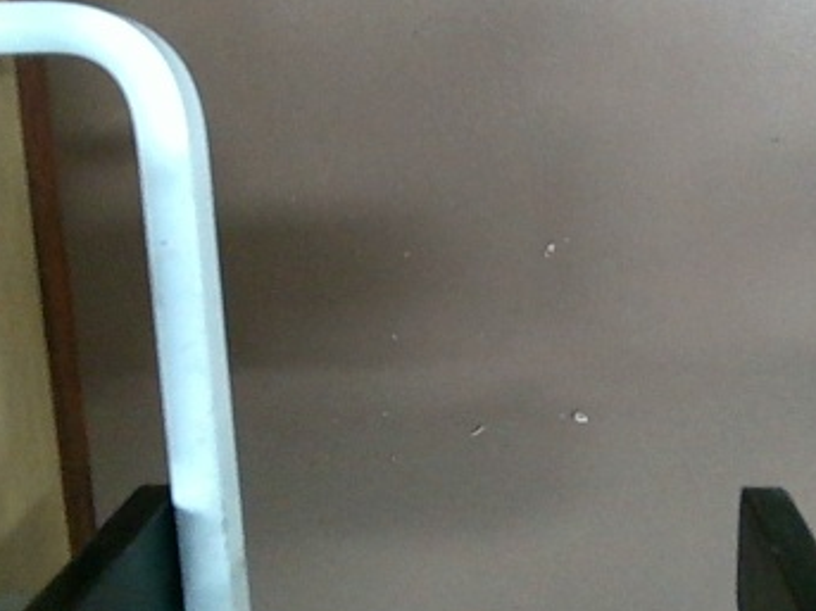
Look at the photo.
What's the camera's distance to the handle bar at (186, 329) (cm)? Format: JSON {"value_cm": 13.1}
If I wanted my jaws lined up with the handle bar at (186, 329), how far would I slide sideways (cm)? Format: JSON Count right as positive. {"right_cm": -3.8}
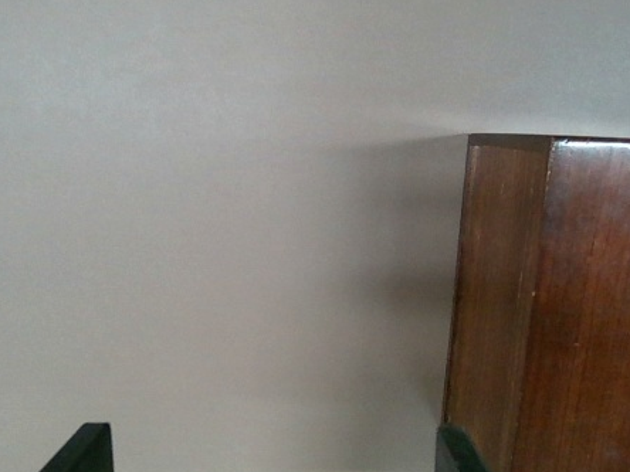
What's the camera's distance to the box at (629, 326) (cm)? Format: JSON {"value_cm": 40.7}
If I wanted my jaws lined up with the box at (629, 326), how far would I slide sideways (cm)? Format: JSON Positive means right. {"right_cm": 24.9}
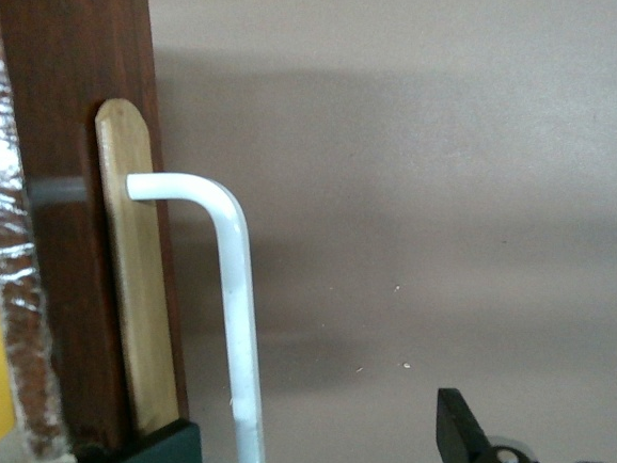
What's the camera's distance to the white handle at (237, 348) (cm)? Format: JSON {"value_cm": 12.8}
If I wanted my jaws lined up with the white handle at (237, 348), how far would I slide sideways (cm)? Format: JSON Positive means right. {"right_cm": -2.2}
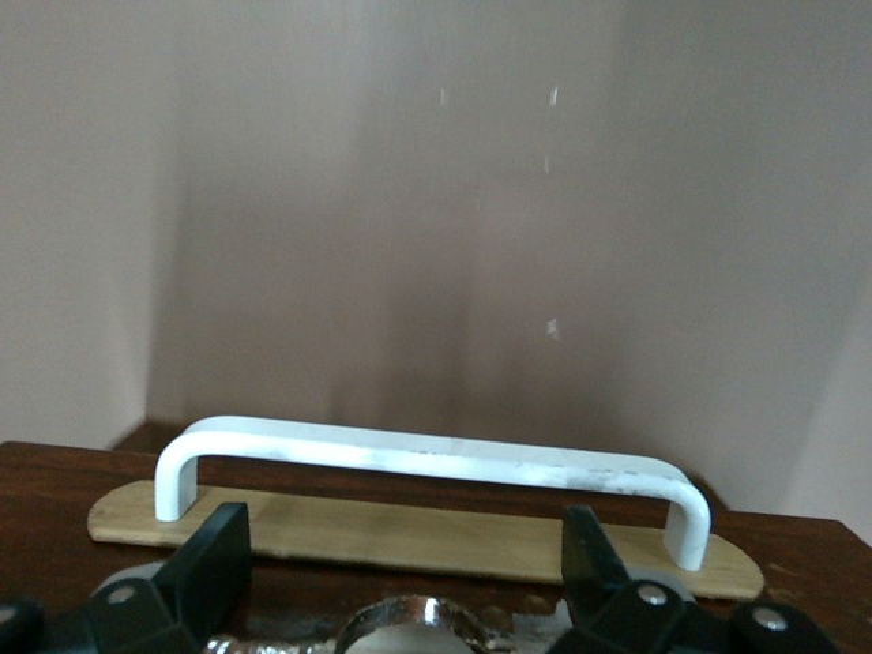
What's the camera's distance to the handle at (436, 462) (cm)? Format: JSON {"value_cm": 16.2}
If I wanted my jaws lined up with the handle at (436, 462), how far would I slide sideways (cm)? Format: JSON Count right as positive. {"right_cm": 0.9}
